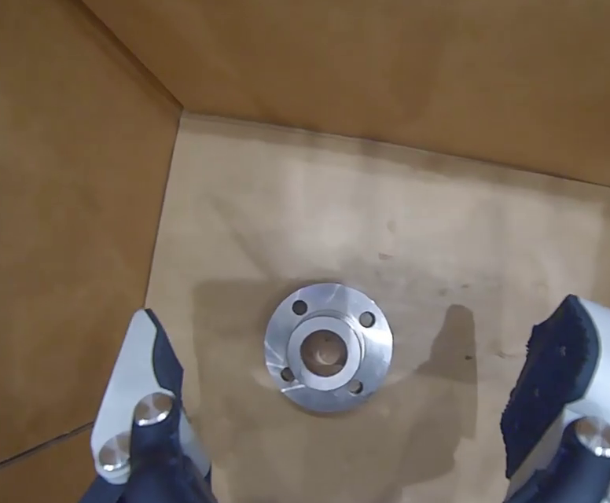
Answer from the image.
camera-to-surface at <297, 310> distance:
7 inches
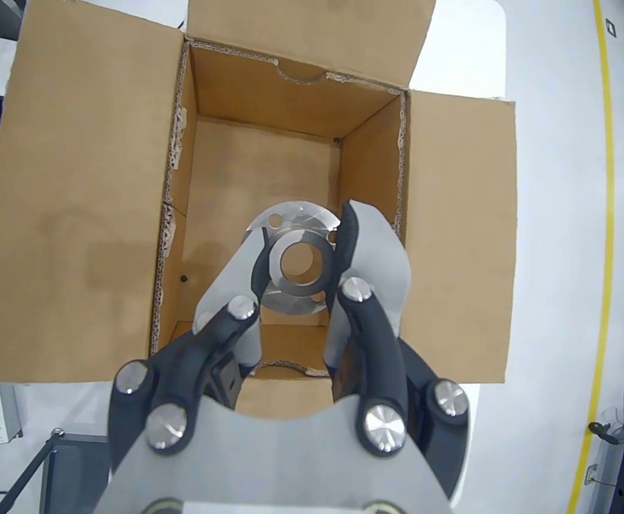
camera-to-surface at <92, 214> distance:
8 inches
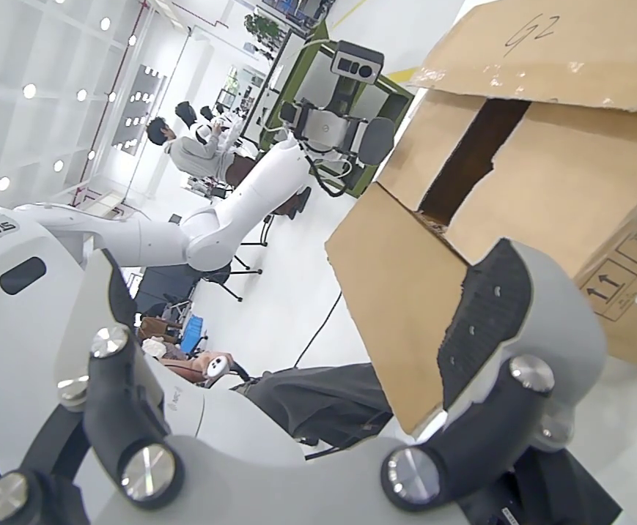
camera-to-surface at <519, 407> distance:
3 inches
